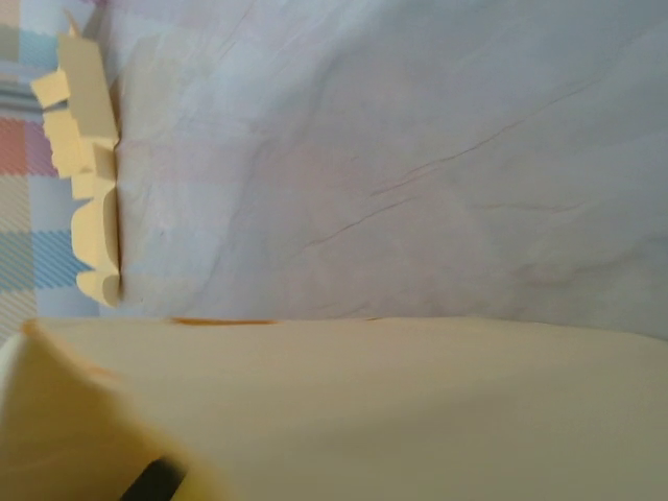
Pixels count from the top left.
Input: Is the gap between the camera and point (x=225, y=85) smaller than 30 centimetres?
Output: yes
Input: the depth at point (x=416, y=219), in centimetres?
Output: The depth is 13.0 centimetres.
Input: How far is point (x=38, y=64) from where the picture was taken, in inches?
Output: Estimated at 21.8 inches.
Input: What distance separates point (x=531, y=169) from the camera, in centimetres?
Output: Close to 10.0 centimetres.
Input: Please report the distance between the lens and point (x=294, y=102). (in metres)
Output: Around 0.179 metres.
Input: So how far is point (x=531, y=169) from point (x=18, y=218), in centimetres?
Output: roughly 72.2 centimetres
